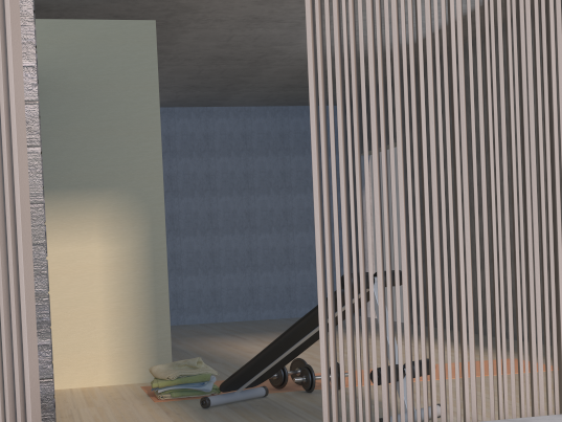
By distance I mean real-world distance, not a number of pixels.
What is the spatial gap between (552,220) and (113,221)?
147 inches

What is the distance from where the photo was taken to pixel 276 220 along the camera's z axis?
39.8ft

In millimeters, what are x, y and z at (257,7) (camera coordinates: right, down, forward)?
(-183, -1566, 7336)

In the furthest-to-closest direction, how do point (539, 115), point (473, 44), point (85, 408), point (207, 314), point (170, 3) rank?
point (207, 314)
point (473, 44)
point (170, 3)
point (85, 408)
point (539, 115)

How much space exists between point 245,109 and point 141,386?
6468mm

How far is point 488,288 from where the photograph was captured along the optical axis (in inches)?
126

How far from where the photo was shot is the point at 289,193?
12.2 metres

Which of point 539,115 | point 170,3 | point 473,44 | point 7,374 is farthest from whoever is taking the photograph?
point 473,44

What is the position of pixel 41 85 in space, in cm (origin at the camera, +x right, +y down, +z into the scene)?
(-162, -85, 630)

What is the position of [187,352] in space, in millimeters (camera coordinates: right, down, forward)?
(-844, 1279, 8313)

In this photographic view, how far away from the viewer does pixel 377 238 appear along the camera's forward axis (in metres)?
3.11

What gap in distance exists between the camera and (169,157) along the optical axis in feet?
38.7

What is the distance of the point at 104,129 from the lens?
6.39 m

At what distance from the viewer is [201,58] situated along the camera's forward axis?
904 centimetres

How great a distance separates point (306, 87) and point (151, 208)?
4.88 m

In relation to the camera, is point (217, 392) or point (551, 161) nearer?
point (551, 161)

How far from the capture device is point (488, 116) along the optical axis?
3249mm

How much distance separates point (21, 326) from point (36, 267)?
1.67 feet

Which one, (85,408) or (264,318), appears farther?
(264,318)

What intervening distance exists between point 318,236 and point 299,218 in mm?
9178

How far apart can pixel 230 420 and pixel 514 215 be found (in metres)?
2.16

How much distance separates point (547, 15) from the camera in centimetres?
334

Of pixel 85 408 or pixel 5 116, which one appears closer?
pixel 5 116
